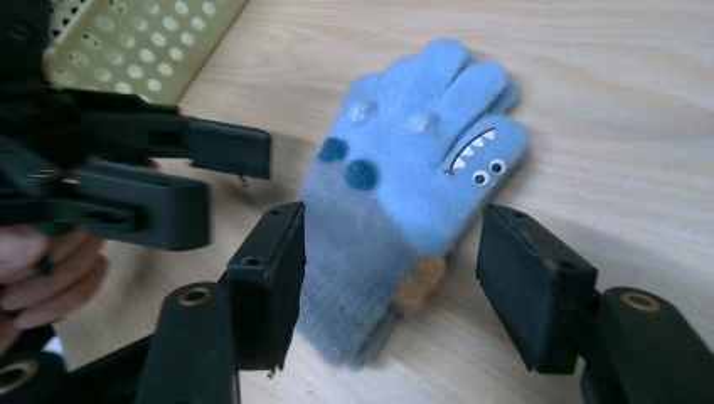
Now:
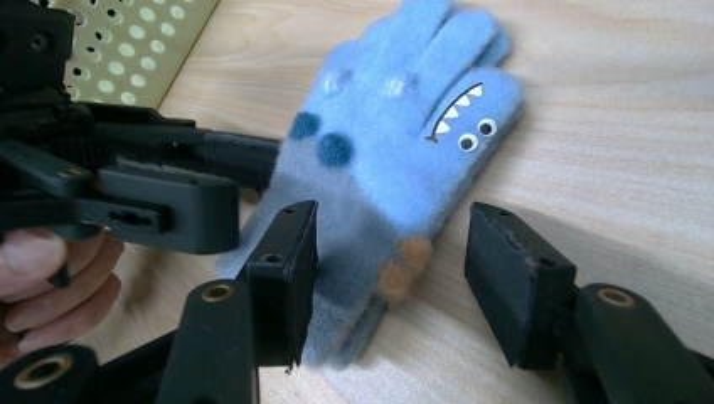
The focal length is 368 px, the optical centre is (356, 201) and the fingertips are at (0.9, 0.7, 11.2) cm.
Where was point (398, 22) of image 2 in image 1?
[421, 65]
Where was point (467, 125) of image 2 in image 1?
[480, 163]
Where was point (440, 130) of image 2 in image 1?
[457, 165]
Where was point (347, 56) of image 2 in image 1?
[372, 89]
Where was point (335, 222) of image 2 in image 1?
[357, 238]
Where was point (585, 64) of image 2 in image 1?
[580, 119]
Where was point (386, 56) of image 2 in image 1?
[410, 94]
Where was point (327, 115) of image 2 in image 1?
[354, 142]
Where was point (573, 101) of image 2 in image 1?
[570, 150]
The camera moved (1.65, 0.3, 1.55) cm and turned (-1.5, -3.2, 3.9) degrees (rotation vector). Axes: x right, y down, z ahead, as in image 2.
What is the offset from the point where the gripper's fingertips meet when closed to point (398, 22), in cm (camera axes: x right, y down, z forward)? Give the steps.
Same point in image 1: (421, 65)
Lens distortion: small
With the camera's turn undone = (421, 65) rotated by (1.5, 3.2, -3.9) degrees = (433, 47)
Disparity in x = 433 − 398 = 35 px
Pixels from centre = 433 − 356 = 77 px
Depth = (focal length × move right − pixels from centre × move ahead) / disparity = (368 × 1.65 − 77 × 1.55) / 35 = (607.2 − 119.35) / 35 = 487.85 / 35 = 13.9 cm
Right of the camera = (x − centre x) × depth / focal length = (398 − 356) × 13.9 / 368 = 1.6 cm
Down from the camera = (y − centre y) × depth / focal length = (22 − 201) × 13.9 / 368 = -6.8 cm
Offset = (right, down, depth) − fingertips = (1.6, -6.8, 13.9) − (0.9, 0.7, 11.2) = (0.7, -7.5, 2.7) cm
Is that point where the fingertips would close? no
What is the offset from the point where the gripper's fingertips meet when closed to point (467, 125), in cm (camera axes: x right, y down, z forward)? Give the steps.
Same point in image 1: (480, 163)
Lens distortion: small
With the camera's turn undone = (480, 163) rotated by (1.5, 3.2, -3.9) degrees = (501, 143)
Disparity in x = 501 − 467 = 34 px
Pixels from centre = 501 − 356 = 145 px
Depth = (focal length × move right − pixels from centre × move ahead) / disparity = (368 × 1.65 − 145 × 1.55) / 34 = (607.2 − 224.75) / 34 = 382.45 / 34 = 11.2 cm
Right of the camera = (x − centre x) × depth / focal length = (467 − 356) × 11.2 / 368 = 3.4 cm
Down from the camera = (y − centre y) × depth / focal length = (125 − 201) × 11.2 / 368 = -2.3 cm
Offset = (right, down, depth) − fingertips = (3.4, -2.3, 11.2) − (0.9, 0.7, 11.2) = (2.5, -3.0, 0.0) cm
Is that point where the fingertips would close? no
